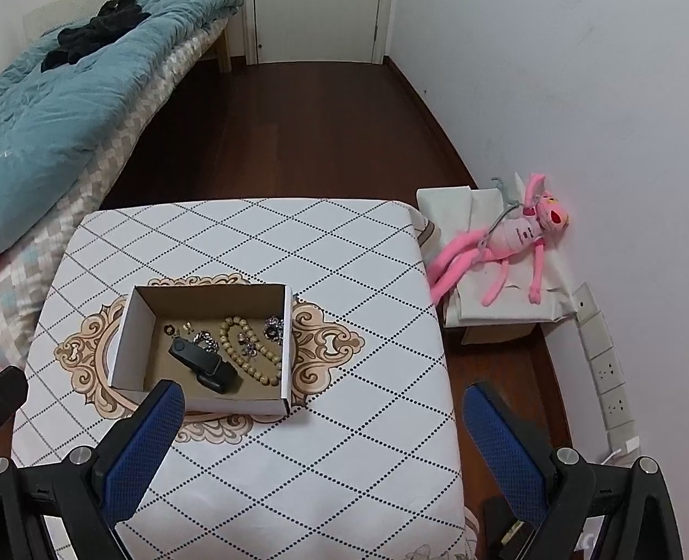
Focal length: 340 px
Q: Relative to the camera, is the spot at x=325, y=206 farther off than the spot at x=478, y=140? Answer yes or no.
A: no
Q: What's nearer the camera in this picture, the spot at x=458, y=52 or the spot at x=501, y=97?
A: spot at x=501, y=97
Q: Depth to the spot at x=445, y=290, please. Use millimeters. Number only.
A: 734
Q: How far is the spot at x=50, y=187 from where the picture was taken (millimeters)? Number only.
A: 405
